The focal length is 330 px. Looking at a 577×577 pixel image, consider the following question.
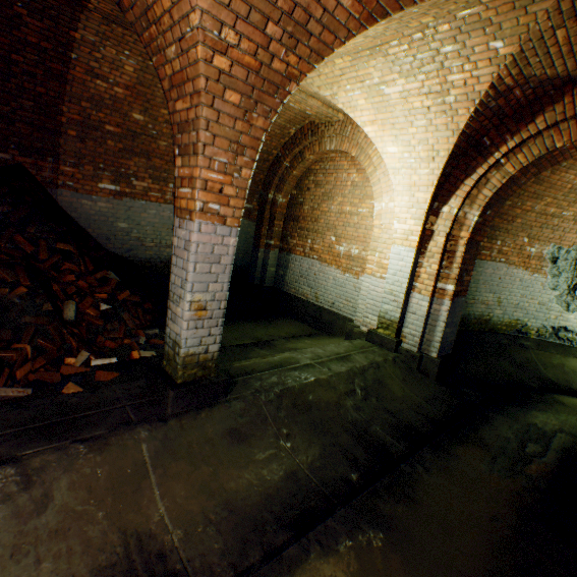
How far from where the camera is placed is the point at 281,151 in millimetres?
8322

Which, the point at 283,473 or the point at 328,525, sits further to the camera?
the point at 283,473

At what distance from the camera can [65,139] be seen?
606cm

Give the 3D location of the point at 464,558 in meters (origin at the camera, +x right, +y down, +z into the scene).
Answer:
(1.44, 2.20, 2.63)

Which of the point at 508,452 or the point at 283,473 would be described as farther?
the point at 508,452

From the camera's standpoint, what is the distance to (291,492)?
2863 mm

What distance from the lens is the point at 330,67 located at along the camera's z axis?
4.83 meters

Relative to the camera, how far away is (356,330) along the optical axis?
6525 mm

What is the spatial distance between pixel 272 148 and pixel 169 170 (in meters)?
2.58

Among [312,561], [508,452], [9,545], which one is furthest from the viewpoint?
[508,452]

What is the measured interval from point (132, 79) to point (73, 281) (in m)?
3.67

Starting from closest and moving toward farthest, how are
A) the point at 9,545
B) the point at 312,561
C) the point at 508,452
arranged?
the point at 9,545, the point at 312,561, the point at 508,452

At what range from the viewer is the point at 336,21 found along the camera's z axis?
2645 mm

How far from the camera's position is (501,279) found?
7.37 metres

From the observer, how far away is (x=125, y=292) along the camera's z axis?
614 centimetres

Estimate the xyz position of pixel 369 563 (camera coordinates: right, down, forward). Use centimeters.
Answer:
(62, 209, 249)

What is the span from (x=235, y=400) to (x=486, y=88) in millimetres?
4735

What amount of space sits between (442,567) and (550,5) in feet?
16.3

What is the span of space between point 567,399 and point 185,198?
7.75m

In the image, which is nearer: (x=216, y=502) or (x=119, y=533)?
(x=119, y=533)

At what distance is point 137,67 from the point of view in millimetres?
5632

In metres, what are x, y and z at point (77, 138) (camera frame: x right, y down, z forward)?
(-3.89, -2.78, 6.15)

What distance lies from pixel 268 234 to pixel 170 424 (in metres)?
6.67
